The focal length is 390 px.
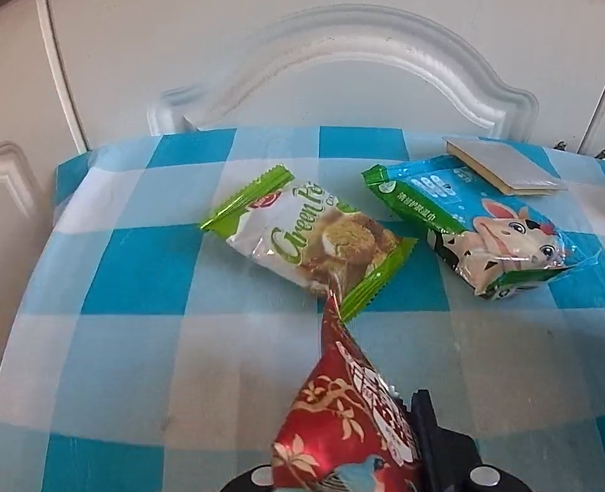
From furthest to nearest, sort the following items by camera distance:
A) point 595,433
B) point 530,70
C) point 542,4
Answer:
point 530,70 → point 542,4 → point 595,433

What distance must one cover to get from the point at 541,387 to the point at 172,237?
7.26 inches

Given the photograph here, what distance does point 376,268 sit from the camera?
15.4 centimetres

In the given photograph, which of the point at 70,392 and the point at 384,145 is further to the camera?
the point at 384,145

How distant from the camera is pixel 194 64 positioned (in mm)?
230

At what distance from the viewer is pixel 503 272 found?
0.470 feet

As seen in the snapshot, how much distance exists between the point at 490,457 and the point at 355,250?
0.095 meters

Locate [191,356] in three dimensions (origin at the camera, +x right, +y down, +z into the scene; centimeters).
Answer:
(-4.5, 4.1, 14.4)

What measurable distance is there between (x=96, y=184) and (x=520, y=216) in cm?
25.4

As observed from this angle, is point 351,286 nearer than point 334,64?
Yes

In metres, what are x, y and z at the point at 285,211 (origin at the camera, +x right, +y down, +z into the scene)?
(-0.007, -0.015, 0.164)

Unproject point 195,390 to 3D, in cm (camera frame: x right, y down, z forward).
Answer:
(-4.2, 5.2, 13.4)

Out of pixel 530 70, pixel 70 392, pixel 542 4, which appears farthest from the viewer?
pixel 530 70

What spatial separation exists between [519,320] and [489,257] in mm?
33

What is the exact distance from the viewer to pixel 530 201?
0.206 m

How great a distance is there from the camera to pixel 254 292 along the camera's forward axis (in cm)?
16.4

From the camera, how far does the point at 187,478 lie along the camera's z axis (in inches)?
4.36

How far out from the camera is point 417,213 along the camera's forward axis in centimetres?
17.4

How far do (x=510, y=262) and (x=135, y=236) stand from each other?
0.183 meters

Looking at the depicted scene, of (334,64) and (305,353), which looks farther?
(334,64)

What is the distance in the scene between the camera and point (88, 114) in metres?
0.244

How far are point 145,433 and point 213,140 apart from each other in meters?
0.191

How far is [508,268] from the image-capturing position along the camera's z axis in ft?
0.470
